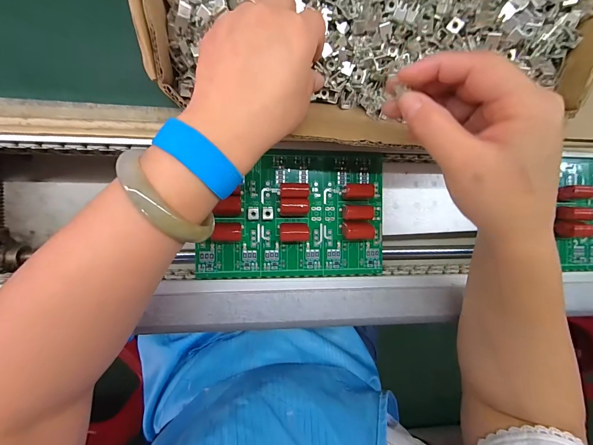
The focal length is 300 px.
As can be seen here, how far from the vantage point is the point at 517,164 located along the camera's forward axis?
6.39 inches

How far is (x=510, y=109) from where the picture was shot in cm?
15.8

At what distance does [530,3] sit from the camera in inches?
9.24

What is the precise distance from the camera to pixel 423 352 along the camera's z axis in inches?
19.37

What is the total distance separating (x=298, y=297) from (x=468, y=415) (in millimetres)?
202

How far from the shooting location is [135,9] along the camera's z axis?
19.0 centimetres

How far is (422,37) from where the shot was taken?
247 millimetres

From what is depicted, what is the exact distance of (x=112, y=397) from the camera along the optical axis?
2.403 ft

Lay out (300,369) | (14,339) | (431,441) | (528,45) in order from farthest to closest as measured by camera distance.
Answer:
(431,441), (300,369), (528,45), (14,339)

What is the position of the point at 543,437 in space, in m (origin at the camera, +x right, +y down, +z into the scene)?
(0.195, 0.170, 0.237)

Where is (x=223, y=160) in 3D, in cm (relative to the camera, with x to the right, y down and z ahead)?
(-4.2, -3.5, 17.1)

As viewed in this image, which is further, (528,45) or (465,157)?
(528,45)

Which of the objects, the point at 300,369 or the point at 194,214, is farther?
the point at 300,369

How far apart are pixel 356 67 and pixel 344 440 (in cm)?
30.9

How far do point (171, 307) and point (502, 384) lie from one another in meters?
0.30

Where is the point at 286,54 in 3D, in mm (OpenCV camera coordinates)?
(-6, -97, 173)

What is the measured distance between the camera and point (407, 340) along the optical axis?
1.667 feet

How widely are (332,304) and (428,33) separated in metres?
0.25

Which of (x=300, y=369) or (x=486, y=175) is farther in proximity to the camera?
(x=300, y=369)

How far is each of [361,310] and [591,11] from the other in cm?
32.1

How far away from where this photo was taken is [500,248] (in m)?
0.20

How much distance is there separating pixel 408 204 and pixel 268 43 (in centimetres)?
25.6

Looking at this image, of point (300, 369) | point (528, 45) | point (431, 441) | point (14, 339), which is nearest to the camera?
point (14, 339)
